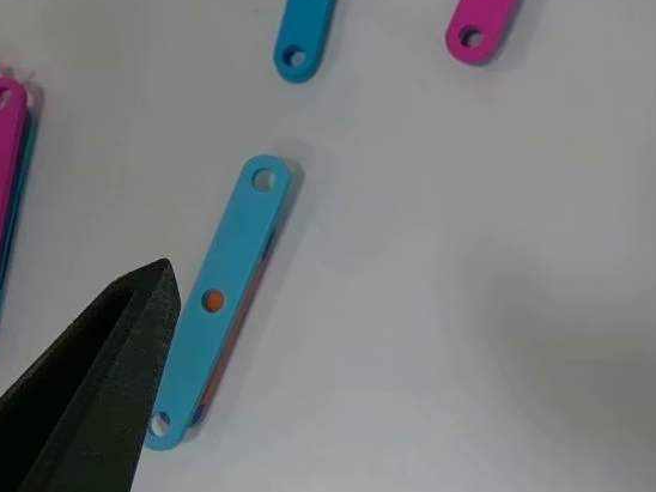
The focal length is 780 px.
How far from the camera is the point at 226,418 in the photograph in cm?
30.1

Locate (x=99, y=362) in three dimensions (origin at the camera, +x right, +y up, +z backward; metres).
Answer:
(-0.028, -0.015, -0.100)

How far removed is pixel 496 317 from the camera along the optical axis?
0.280 m

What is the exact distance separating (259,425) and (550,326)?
115 millimetres

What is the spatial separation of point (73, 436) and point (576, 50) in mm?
261

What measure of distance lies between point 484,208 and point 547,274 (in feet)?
0.114

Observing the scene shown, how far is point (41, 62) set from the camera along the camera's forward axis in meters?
0.365

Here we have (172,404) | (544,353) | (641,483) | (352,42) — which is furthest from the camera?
(352,42)

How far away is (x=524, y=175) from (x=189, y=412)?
0.153 meters

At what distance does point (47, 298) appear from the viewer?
336mm

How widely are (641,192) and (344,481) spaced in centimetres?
15.2

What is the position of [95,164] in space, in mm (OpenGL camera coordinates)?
(-96, 33, -345)

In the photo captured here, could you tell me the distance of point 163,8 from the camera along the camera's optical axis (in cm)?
35.4

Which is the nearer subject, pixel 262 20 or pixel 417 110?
pixel 417 110

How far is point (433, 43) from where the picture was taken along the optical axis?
12.37 inches

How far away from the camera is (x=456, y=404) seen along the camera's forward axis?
0.277 m

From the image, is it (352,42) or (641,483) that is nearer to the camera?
(641,483)

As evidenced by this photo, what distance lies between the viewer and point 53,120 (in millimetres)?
356

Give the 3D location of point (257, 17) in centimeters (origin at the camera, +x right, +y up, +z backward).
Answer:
(-2.8, 9.5, -34.0)

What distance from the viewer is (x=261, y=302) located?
30.8 centimetres

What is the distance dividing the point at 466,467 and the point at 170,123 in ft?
0.608

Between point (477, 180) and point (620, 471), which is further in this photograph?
point (477, 180)

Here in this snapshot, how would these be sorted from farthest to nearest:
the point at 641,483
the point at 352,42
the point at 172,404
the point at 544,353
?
1. the point at 352,42
2. the point at 172,404
3. the point at 544,353
4. the point at 641,483
